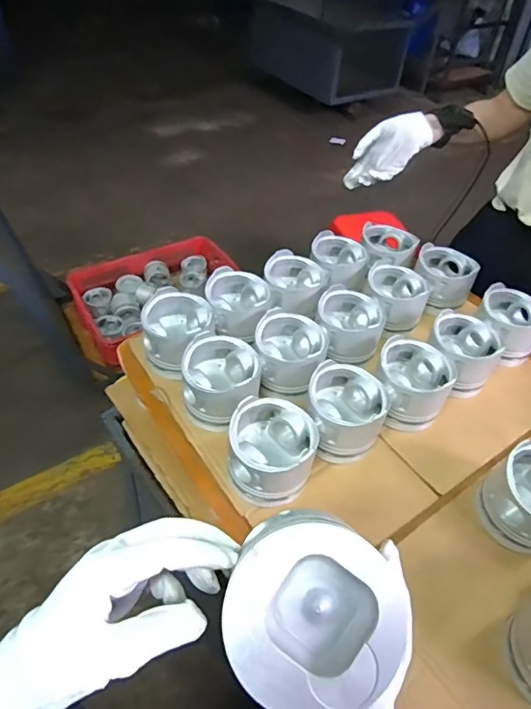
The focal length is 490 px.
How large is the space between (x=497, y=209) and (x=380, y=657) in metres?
0.93

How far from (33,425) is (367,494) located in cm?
155.7

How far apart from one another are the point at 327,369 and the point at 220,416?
0.15 metres

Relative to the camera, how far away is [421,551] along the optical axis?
1.816ft

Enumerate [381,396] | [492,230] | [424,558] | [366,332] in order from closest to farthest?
[424,558], [381,396], [366,332], [492,230]

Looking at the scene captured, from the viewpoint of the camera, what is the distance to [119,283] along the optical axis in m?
1.85

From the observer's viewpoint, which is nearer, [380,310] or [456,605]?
[456,605]

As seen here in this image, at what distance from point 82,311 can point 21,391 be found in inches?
15.21

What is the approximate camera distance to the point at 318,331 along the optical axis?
69.1cm

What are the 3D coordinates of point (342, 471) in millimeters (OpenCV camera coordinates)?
(99, 150, 623)

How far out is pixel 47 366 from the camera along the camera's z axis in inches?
72.61

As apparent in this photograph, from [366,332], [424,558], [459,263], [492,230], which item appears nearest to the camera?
[424,558]

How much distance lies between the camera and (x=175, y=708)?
3.859 ft

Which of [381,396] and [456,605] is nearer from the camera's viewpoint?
[456,605]

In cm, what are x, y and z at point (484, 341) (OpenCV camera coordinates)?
(32.7, -2.0, 72.4)

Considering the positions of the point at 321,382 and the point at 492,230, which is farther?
the point at 492,230

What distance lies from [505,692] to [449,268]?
2.114ft

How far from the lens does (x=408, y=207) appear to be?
8.398ft

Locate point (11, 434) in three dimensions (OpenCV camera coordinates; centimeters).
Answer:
(-93.8, 29.4, 179.0)

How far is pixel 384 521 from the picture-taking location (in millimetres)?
584

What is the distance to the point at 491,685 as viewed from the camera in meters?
0.48

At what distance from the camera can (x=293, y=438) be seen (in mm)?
593

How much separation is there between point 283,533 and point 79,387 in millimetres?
1709
